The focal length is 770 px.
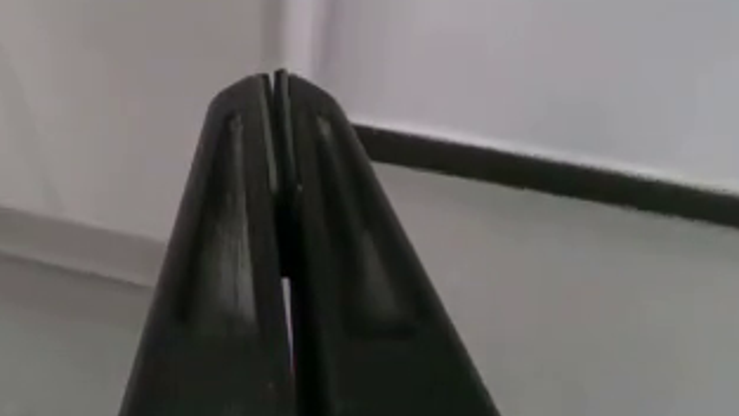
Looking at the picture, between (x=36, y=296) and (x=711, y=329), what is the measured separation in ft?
2.940

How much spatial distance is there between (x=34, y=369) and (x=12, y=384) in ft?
0.103

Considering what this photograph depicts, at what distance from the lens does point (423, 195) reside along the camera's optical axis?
1152 mm

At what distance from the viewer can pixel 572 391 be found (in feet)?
3.450

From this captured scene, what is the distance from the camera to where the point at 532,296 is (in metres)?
1.105

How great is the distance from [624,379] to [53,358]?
0.733 metres

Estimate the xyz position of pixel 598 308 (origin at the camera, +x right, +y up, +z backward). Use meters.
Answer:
(0.292, -0.129, -1.109)

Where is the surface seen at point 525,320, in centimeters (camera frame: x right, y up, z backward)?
(19.6, -14.4, -108.8)

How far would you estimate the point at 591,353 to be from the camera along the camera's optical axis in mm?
1078

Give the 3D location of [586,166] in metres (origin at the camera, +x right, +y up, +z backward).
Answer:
(0.296, 0.062, -1.159)

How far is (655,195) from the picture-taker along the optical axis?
46.74 inches

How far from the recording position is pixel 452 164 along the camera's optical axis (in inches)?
45.93

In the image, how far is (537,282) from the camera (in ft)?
3.657

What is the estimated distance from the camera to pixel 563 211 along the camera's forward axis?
46.05 inches

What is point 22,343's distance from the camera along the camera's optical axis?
97.6 cm
